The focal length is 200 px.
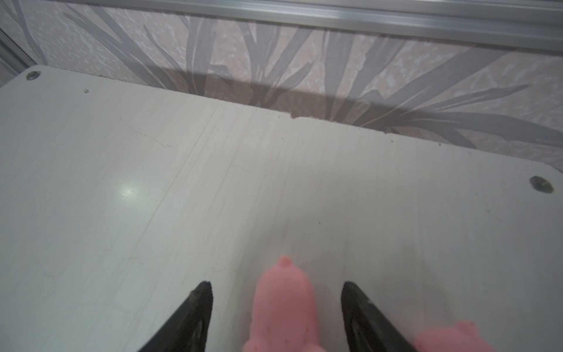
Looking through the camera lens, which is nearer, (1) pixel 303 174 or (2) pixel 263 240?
(2) pixel 263 240

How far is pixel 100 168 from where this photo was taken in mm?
155

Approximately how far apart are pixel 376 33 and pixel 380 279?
25.8 cm

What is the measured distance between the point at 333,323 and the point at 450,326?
5.8cm

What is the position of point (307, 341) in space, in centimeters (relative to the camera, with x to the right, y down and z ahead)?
(1.3, 6.2, 7.9)

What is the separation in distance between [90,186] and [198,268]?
0.351 ft

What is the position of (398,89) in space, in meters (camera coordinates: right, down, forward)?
(0.178, -0.118, 0.284)

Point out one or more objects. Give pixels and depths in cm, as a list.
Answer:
- pig [283, 304]: 8.4 cm

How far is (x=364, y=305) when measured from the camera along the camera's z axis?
74mm

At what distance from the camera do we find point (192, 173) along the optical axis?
0.490 feet

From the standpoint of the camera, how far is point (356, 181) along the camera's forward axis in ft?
0.46

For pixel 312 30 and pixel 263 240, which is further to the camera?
pixel 312 30

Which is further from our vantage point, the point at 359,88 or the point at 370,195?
the point at 359,88

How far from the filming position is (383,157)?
14.8cm

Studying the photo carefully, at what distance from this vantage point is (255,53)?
30.2 cm

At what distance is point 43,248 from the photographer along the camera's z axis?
12.7 cm

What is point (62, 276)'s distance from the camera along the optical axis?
0.12 meters

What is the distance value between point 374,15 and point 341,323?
254 mm
